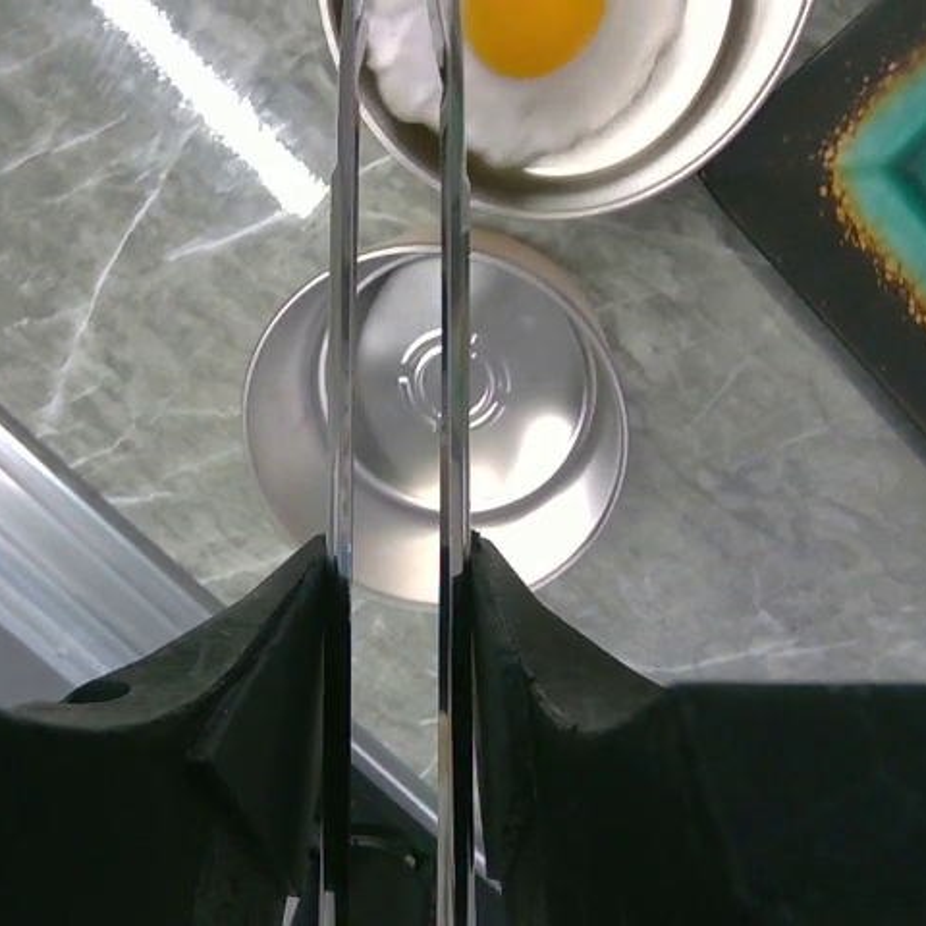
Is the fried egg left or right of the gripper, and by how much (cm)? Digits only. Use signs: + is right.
+3.9
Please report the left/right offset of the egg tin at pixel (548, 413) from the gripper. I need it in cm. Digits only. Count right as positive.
+4.8
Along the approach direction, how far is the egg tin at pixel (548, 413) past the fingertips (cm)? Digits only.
10.6
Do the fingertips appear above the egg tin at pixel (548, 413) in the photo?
no
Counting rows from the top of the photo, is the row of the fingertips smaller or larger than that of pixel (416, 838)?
smaller
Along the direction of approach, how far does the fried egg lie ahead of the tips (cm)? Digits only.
12.8
